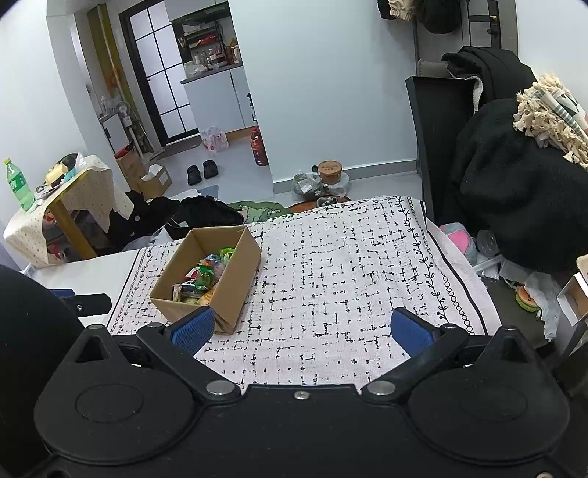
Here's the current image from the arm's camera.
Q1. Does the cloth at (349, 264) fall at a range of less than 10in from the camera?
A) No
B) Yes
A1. A)

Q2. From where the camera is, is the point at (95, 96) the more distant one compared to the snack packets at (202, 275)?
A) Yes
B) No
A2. A)

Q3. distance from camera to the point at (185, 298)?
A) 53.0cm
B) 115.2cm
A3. A)

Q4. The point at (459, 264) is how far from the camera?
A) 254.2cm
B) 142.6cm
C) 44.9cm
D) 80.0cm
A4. C)

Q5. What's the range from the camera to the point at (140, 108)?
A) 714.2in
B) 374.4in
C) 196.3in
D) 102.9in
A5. D)

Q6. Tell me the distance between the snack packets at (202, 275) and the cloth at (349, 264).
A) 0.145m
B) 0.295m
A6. B)

